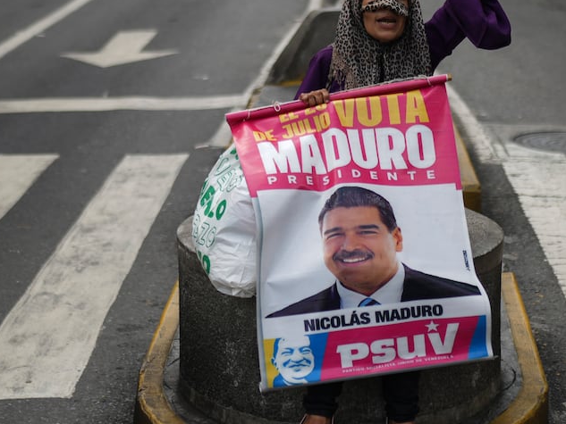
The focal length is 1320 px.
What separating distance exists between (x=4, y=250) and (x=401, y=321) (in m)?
3.91

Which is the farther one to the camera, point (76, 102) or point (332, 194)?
point (76, 102)

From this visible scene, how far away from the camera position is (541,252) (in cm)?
731

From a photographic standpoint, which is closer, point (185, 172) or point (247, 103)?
point (185, 172)

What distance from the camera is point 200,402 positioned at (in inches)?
173

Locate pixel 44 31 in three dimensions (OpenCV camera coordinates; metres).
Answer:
(-2.82, -2.13, 15.57)

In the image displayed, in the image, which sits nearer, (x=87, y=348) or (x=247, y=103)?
(x=87, y=348)

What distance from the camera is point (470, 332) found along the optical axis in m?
4.13

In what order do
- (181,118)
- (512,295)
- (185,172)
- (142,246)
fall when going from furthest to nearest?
(181,118) → (185,172) → (142,246) → (512,295)

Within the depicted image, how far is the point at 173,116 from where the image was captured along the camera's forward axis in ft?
36.0

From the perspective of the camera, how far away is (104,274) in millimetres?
7058

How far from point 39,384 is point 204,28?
10633mm

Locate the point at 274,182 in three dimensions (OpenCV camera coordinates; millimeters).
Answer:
(-24, -91, 4067)

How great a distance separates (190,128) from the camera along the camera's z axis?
10.5m

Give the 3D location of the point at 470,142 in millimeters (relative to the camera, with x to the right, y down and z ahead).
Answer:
(1401, -520, 9813)

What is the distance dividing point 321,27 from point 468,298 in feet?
16.3

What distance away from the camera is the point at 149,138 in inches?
400

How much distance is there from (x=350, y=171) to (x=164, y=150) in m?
5.77

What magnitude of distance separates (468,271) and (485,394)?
1.58 ft

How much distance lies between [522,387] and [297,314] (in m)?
0.98

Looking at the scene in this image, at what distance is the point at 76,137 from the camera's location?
10.2 metres

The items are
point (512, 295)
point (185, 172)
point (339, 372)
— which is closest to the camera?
point (339, 372)

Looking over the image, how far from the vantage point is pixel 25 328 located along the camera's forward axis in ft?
20.7
